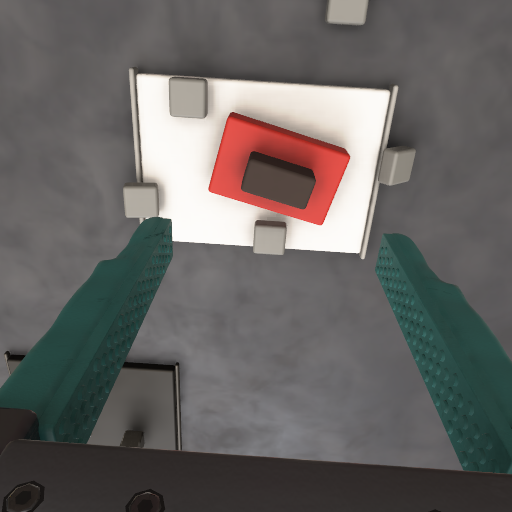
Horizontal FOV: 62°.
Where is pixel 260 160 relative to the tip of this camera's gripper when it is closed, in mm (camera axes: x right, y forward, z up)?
(-5, 47, 44)

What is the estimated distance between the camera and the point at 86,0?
8.79 inches

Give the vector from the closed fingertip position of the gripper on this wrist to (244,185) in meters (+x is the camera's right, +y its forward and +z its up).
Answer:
(-0.014, 0.051, 0.032)

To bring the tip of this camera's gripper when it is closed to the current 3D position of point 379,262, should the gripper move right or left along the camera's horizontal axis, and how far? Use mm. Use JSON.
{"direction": "right", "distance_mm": 40}

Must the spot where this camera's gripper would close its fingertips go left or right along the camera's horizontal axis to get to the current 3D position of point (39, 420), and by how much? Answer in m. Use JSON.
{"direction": "left", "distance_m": 0.047}

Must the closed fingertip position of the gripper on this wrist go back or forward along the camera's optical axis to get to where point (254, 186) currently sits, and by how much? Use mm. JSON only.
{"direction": "forward", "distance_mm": 51}

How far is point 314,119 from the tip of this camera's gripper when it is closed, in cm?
10.5

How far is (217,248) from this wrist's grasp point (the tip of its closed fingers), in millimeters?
123

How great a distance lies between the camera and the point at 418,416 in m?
0.351

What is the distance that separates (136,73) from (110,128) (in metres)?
0.037

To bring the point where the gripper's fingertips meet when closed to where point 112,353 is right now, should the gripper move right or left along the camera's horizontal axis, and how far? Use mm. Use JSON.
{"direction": "left", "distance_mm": 42}

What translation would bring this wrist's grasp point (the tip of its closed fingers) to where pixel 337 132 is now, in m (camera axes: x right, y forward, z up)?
(0.039, 0.074, 0.066)

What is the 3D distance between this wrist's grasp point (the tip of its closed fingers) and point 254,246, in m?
0.098

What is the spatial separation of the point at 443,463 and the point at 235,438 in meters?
0.185

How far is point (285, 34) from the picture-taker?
0.228m

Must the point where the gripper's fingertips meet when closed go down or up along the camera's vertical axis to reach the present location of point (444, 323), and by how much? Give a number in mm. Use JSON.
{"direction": "down", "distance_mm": 22}

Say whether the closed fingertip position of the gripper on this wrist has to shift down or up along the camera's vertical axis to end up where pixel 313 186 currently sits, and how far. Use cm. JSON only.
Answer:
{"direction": "up", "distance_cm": 3.1}

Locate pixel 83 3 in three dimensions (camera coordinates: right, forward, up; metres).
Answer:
(-0.091, 0.224, 0.133)

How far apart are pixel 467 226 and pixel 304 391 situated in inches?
6.88

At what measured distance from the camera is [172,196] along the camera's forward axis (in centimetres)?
26.3
